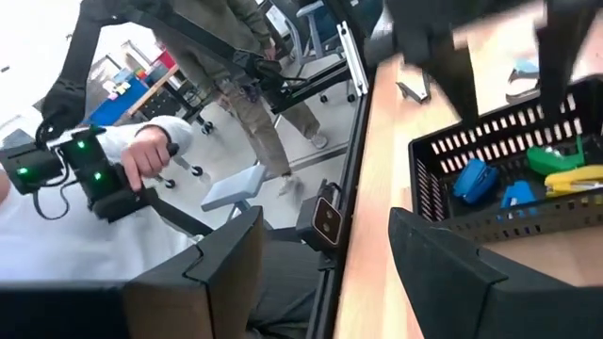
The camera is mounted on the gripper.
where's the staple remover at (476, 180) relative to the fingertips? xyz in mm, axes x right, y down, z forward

(150, -8, 168)

